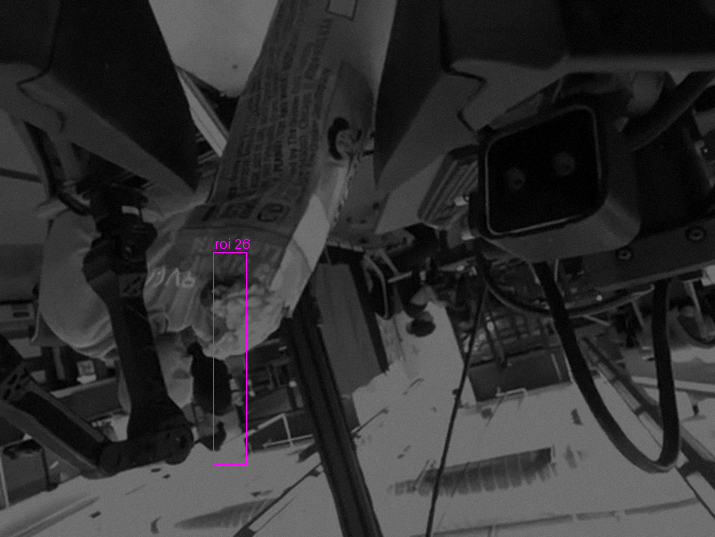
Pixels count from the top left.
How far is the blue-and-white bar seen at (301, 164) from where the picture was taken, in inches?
3.5
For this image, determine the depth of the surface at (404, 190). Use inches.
38.9
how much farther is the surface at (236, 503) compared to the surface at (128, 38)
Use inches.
203.2
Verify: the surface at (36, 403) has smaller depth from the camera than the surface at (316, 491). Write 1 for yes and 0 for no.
1
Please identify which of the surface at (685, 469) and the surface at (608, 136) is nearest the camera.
surface at (608, 136)
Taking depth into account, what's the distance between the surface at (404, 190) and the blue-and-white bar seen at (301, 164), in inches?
36.0
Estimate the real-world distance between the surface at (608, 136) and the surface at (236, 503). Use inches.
231.6
